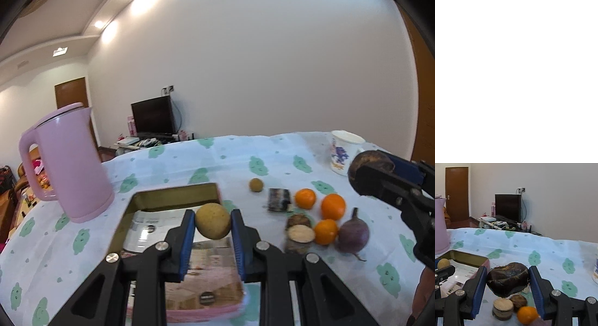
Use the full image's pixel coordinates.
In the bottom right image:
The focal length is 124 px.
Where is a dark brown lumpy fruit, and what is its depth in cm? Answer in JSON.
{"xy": [508, 278], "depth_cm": 10.0}
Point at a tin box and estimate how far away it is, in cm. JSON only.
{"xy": [469, 257], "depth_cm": 36.4}
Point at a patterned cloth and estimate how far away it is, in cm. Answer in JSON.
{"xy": [584, 283], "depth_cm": 28.2}
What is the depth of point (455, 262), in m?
0.385
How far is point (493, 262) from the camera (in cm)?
40.1
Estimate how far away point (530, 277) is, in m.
0.107
